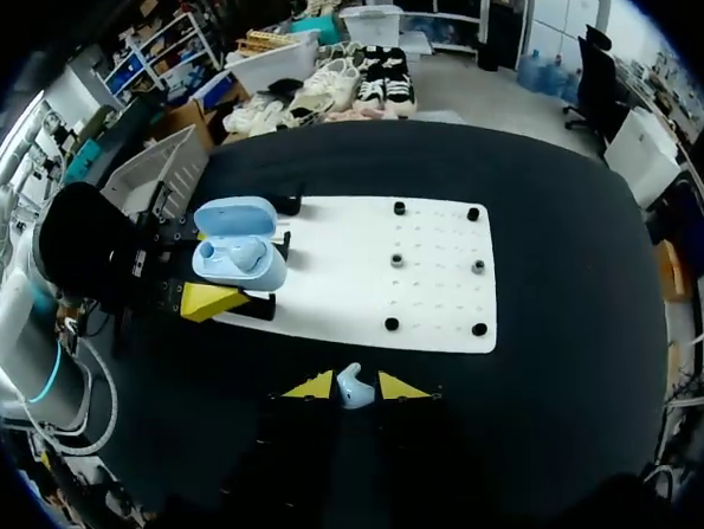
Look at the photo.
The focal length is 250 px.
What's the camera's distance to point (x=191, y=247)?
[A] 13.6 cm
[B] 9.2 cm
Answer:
A
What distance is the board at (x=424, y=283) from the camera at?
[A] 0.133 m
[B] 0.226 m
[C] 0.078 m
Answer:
B
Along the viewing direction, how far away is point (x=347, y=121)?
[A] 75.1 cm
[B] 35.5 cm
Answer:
B
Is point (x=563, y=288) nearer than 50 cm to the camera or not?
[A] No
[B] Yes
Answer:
B
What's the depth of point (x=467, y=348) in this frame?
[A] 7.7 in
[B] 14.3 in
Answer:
A
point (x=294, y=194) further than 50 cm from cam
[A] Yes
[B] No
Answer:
B
